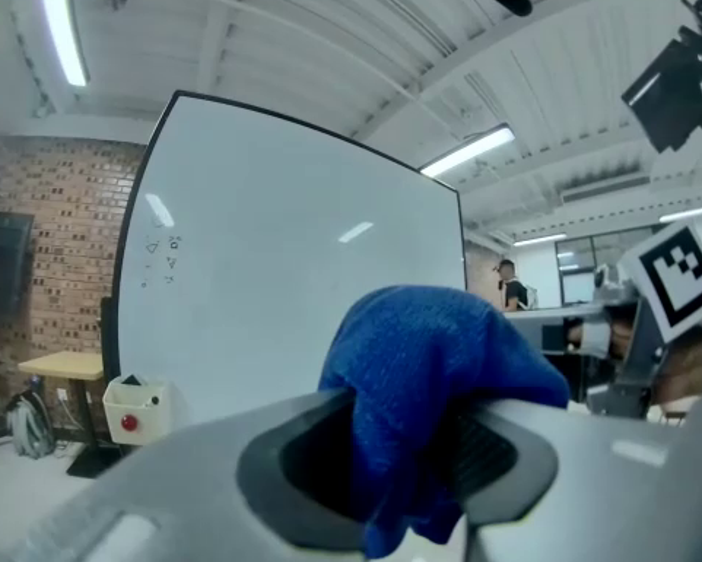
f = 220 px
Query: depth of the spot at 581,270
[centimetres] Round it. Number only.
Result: 320
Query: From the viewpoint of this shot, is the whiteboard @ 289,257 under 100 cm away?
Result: yes
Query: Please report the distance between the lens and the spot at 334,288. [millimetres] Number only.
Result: 580
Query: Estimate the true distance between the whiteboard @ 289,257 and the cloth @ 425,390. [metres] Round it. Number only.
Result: 0.50
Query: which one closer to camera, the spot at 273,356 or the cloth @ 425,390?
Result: cloth @ 425,390
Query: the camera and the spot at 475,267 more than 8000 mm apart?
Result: no
